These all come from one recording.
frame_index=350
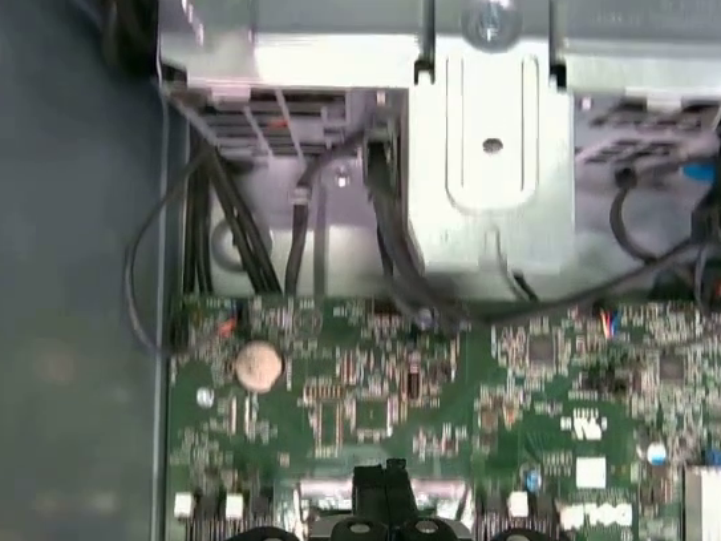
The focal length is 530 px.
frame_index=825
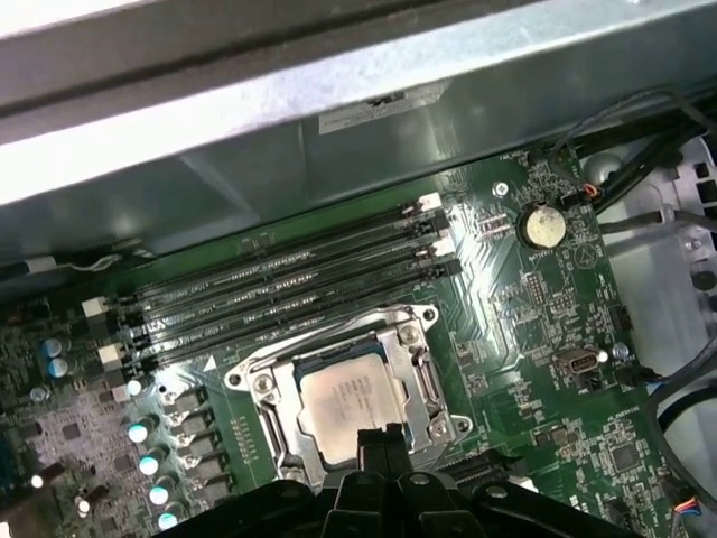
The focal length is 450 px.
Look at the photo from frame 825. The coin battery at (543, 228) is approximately two centimetres in width.
